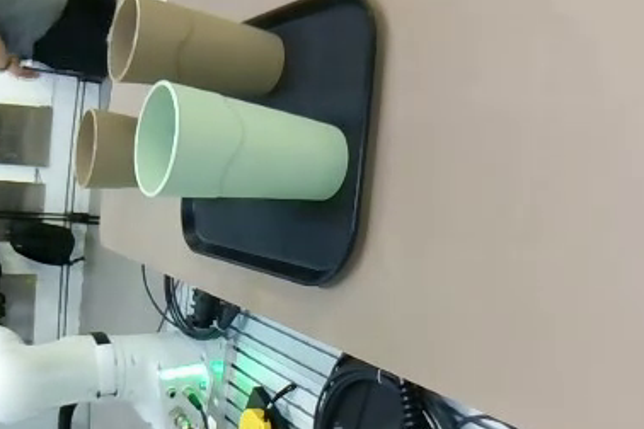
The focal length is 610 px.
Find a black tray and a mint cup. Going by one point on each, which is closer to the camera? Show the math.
Black tray: at (299, 242), depth ~ 56.0 cm
Mint cup: at (205, 145), depth ~ 42.2 cm
Compare the depths: 42.2 < 56.0
Closer to the camera: mint cup
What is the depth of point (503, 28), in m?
0.35
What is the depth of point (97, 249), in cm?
414.9
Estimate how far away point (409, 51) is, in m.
0.43
